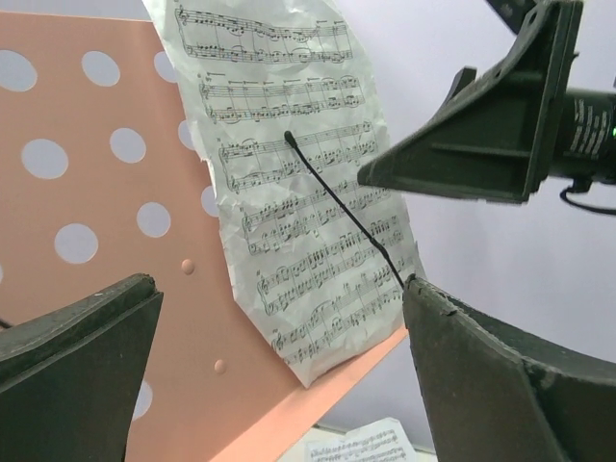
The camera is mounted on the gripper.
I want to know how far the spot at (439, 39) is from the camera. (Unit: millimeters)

671

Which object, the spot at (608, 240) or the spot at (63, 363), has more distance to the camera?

spot at (608, 240)

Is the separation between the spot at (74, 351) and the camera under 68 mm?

No.

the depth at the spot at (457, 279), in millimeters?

743

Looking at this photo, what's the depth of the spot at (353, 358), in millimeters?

325

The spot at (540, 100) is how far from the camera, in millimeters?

211

